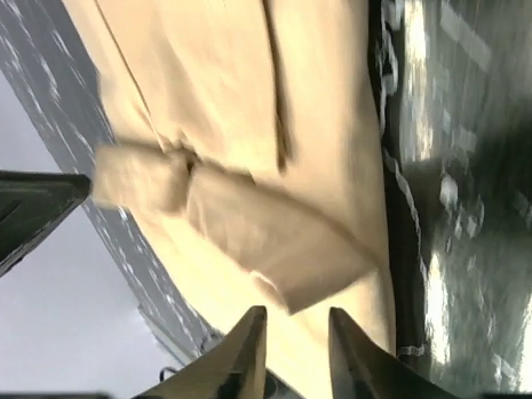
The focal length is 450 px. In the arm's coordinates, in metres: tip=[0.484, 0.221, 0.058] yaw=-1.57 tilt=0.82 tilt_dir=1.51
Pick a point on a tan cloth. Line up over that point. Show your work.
Tan cloth: at (245, 166)
Going straight down, the gripper lands at: (331, 285)
Gap right in the picture ≈ -0.068 m
Gap up in the picture ≈ 0.007 m
Picture right, in the arm's axes = (cos(yaw), sin(yaw)) = (cos(-1.57), sin(-1.57)) = (0.001, -1.000)
Picture up, in the arm's axes = (-sin(yaw), cos(yaw)) = (1.000, 0.001)
Move = gap right * picture right + gap up * picture up = -0.068 * (0.001, -1.000) + 0.007 * (1.000, 0.001) = (0.007, 0.068) m
Goal = tip + move = (0.484, 0.221) + (0.007, 0.068) = (0.491, 0.289) m
Distance to move = sqrt(0.007^2 + 0.068^2) = 0.068 m
Already lined up (within 0.02 m)? 0.068 >= 0.02, so no
